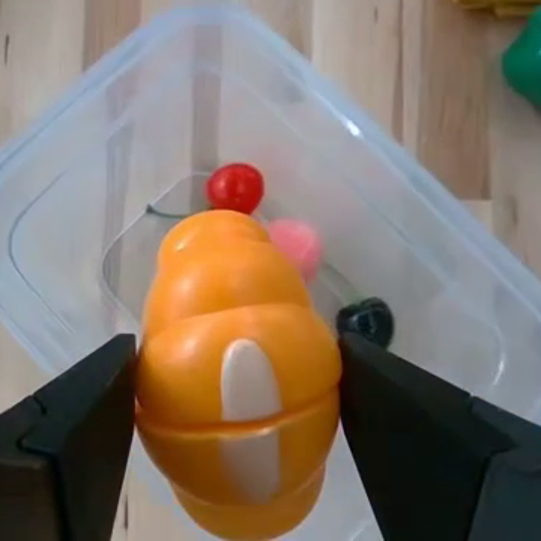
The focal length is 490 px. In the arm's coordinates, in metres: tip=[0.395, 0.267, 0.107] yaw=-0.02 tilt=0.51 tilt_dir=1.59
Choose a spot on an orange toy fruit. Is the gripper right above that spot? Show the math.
Orange toy fruit: at (238, 370)
Spot straight below the gripper: (244, 359)
Error right in the picture ≈ -0.002 m
Error up in the picture ≈ -0.001 m
Picture right, in the arm's axes = (cos(yaw), sin(yaw)) = (cos(-0.02), sin(-0.02)) = (1.000, -0.020)
Picture up, in the arm's axes = (-sin(yaw), cos(yaw)) = (0.020, 1.000)
Move = error right * picture right + error up * picture up = -0.002 * (1.000, -0.020) + (-0.001) * (0.020, 1.000) = (-0.002, -0.001) m
Goal = tip + move = (0.395, 0.267) + (-0.002, -0.001) = (0.393, 0.266) m
Distance to move = sqrt((-0.002)^2 + (-0.001)^2) = 0.002 m
Lined up (within 0.02 m)? 0.002 < 0.02, so yes
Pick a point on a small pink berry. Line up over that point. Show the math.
Small pink berry: at (295, 238)
Spot straight below the gripper: (244, 359)
Error right in the picture ≈ 0.028 m
Error up in the picture ≈ 0.049 m
Picture right, in the arm's axes = (cos(yaw), sin(yaw)) = (cos(-0.02), sin(-0.02)) = (1.000, -0.020)
Picture up, in the arm's axes = (-sin(yaw), cos(yaw)) = (0.020, 1.000)
Move = error right * picture right + error up * picture up = 0.028 * (1.000, -0.020) + 0.049 * (0.020, 1.000) = (0.029, 0.048) m
Goal = tip + move = (0.395, 0.267) + (0.029, 0.048) = (0.424, 0.315) m
Distance to move = sqrt(0.029^2 + 0.048^2) = 0.056 m
Lined up before moving (within 0.02 m)? 0.056 >= 0.02, so no
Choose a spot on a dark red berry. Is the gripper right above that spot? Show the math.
Dark red berry: at (365, 317)
Spot straight below the gripper: (244, 359)
Error right in the picture ≈ 0.060 m
Error up in the picture ≈ 0.017 m
Picture right, in the arm's axes = (cos(yaw), sin(yaw)) = (cos(-0.02), sin(-0.02)) = (1.000, -0.020)
Picture up, in the arm's axes = (-sin(yaw), cos(yaw)) = (0.020, 1.000)
Move = error right * picture right + error up * picture up = 0.060 * (1.000, -0.020) + 0.017 * (0.020, 1.000) = (0.060, 0.016) m
Goal = tip + move = (0.395, 0.267) + (0.060, 0.016) = (0.455, 0.283) m
Distance to move = sqrt(0.060^2 + 0.016^2) = 0.062 m
Lined up (within 0.02 m)? 0.062 >= 0.02, so no
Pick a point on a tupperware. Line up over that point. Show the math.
Tupperware: at (205, 96)
Spot straight below the gripper: (244, 359)
Error right in the picture ≈ -0.010 m
Error up in the picture ≈ 0.128 m
Picture right, in the arm's axes = (cos(yaw), sin(yaw)) = (cos(-0.02), sin(-0.02)) = (1.000, -0.020)
Picture up, in the arm's axes = (-sin(yaw), cos(yaw)) = (0.020, 1.000)
Move = error right * picture right + error up * picture up = -0.010 * (1.000, -0.020) + 0.128 * (0.020, 1.000) = (-0.007, 0.128) m
Goal = tip + move = (0.395, 0.267) + (-0.007, 0.128) = (0.388, 0.395) m
Distance to move = sqrt((-0.007)^2 + 0.128^2) = 0.128 m
Lined up before moving (within 0.02 m)? 0.128 >= 0.02, so no
